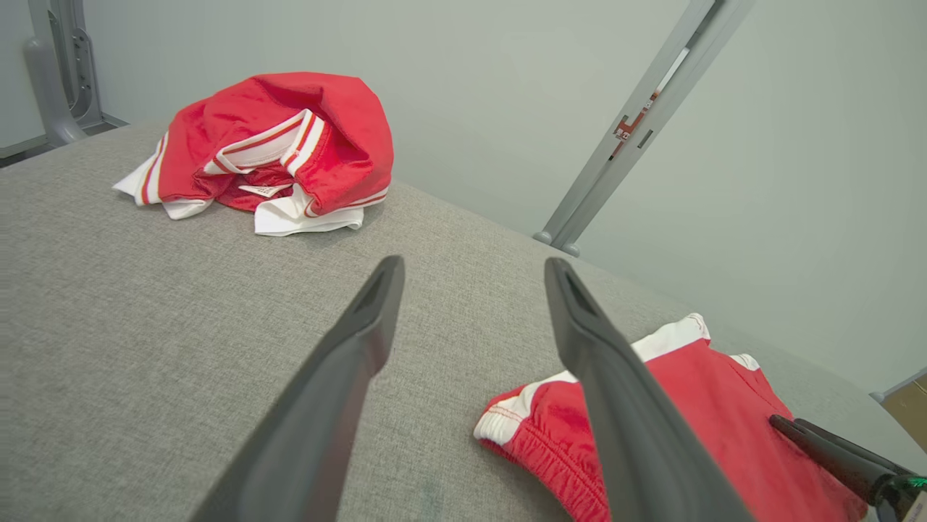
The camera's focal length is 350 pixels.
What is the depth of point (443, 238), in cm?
33.4
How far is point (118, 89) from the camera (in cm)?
68.3
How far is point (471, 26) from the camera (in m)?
0.550
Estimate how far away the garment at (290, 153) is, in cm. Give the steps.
Real span: about 18.4 cm
Edge pixels: (141, 165), (391, 145)
Apparent span = sqrt((391 - 141)^2 + (165 - 145)^2) = 251 px
Distance = focal length * real span / apparent span = 350 * 18.4 / 251 = 25.7 cm
